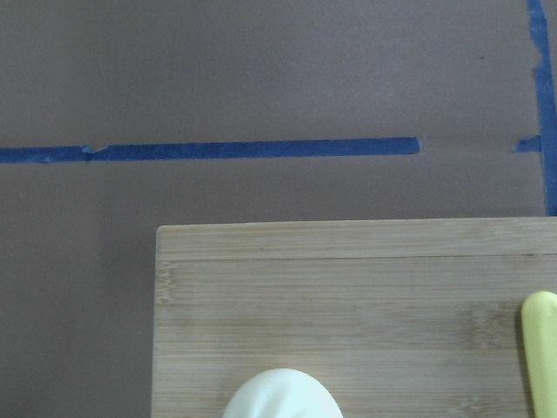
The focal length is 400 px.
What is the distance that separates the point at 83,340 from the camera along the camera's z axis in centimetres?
23.3

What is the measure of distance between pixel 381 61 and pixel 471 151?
0.245ft

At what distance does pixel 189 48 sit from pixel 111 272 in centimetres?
14.4

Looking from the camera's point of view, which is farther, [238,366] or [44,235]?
[44,235]

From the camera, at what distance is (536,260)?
0.669ft

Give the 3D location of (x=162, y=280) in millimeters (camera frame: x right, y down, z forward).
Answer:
(-63, 39, 217)

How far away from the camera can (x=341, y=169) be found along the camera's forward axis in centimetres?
23.5

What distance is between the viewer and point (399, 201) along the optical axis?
23.0cm

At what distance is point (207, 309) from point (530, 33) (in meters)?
0.245

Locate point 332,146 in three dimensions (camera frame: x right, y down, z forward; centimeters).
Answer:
(3.1, -3.6, 23.7)

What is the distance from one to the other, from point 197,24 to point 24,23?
11.5 centimetres

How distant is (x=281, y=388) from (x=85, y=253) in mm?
141

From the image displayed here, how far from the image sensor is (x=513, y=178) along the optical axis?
22.7 cm

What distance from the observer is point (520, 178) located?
22.7cm

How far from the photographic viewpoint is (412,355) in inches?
7.93

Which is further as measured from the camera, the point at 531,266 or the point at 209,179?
the point at 209,179

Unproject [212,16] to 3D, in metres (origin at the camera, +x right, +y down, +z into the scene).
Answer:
(-0.042, -0.120, 0.253)

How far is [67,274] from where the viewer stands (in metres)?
0.239

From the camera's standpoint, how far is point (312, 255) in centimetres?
21.2

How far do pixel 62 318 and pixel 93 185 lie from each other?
80 millimetres

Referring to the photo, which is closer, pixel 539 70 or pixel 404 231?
pixel 404 231
